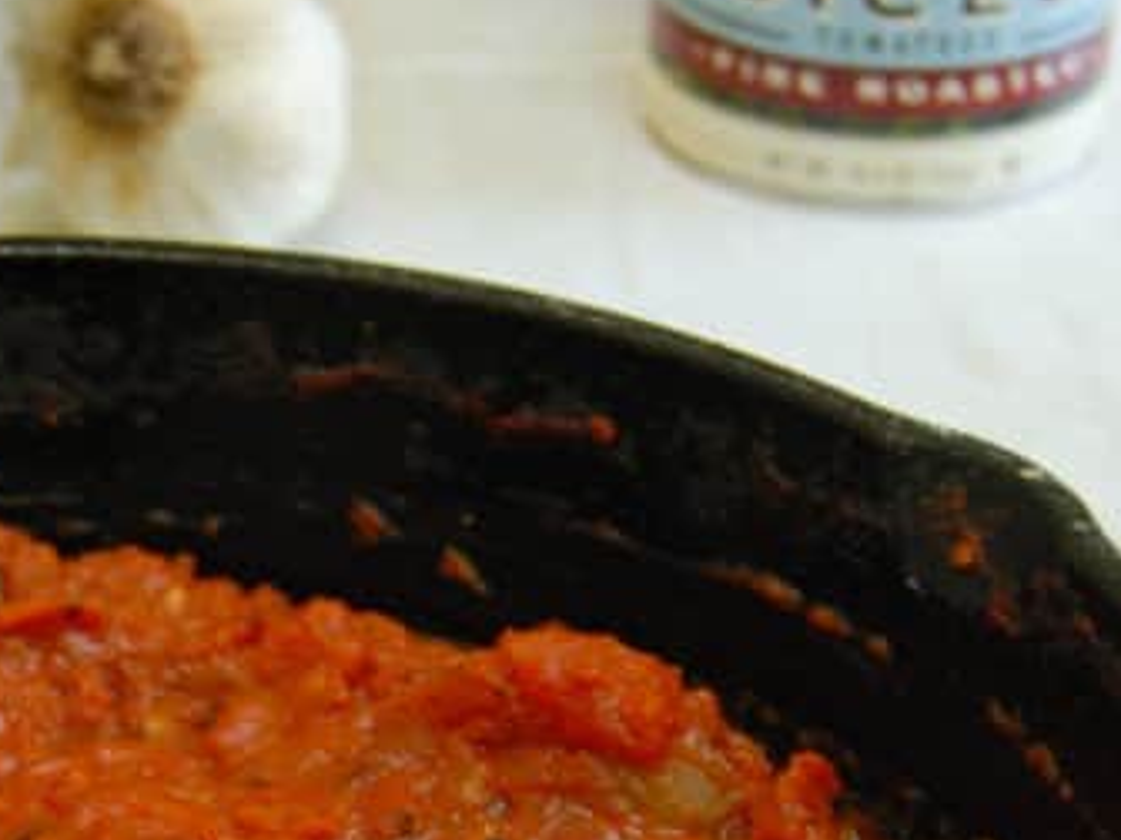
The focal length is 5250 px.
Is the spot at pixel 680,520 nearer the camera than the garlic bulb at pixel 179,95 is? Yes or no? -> Yes.
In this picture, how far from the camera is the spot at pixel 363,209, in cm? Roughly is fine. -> 85 centimetres.
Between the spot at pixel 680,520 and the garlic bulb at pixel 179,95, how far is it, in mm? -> 161 millimetres.
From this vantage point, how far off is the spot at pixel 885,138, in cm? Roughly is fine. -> 82 centimetres.
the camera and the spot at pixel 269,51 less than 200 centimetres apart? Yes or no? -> Yes.
